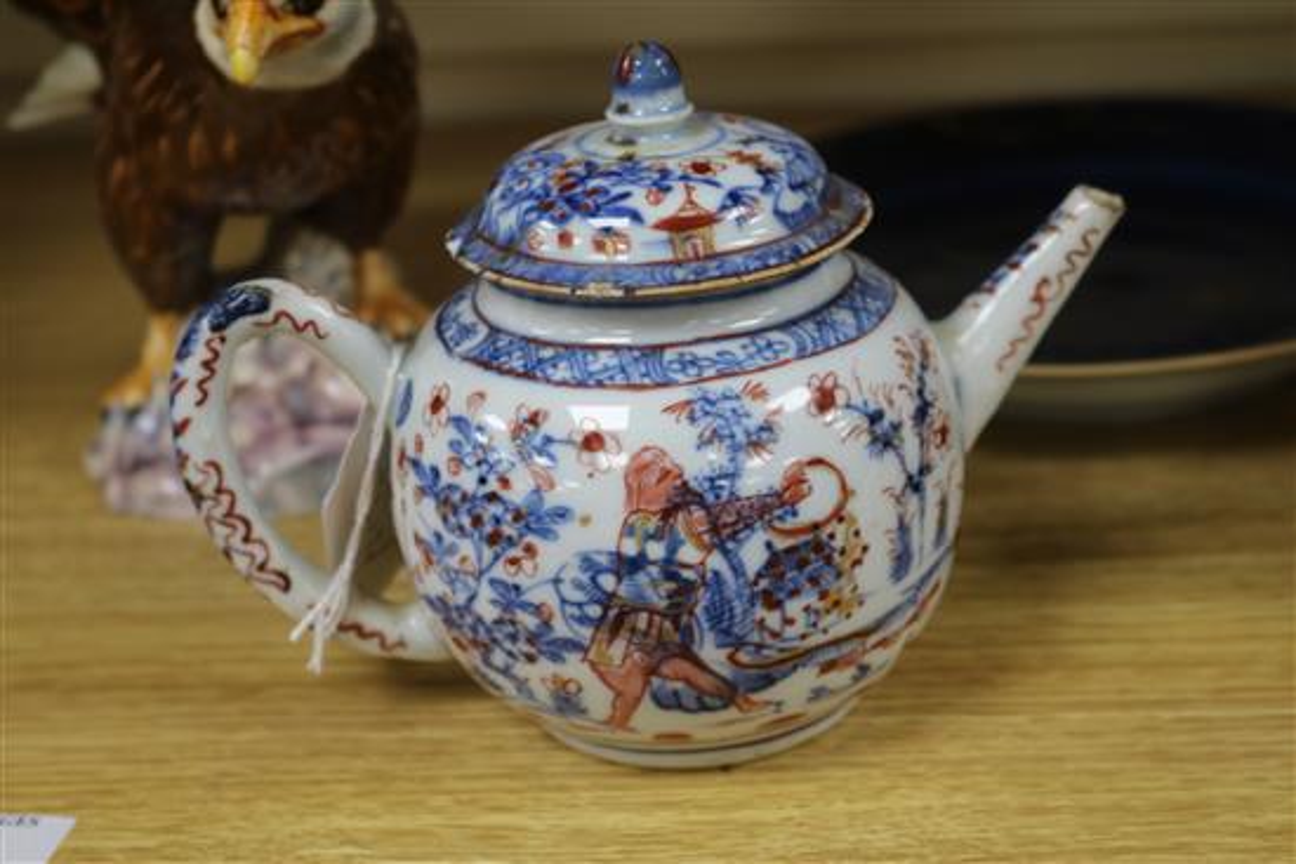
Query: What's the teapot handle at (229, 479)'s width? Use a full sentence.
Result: A gripper closing on the teapot handle at (229, 479) needs an opening of about 42 millimetres.
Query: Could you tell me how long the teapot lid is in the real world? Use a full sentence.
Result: Lengthwise, the teapot lid comes in at around 78 millimetres.
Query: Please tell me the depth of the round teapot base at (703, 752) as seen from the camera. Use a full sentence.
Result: The estimated depth of the round teapot base at (703, 752) from the camera is 577 millimetres.
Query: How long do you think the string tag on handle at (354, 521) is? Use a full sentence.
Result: A ruler laid along the string tag on handle at (354, 521) would read about 69 millimetres.
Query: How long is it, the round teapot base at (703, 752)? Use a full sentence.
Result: The longest side of the round teapot base at (703, 752) is approximately 61 millimetres.
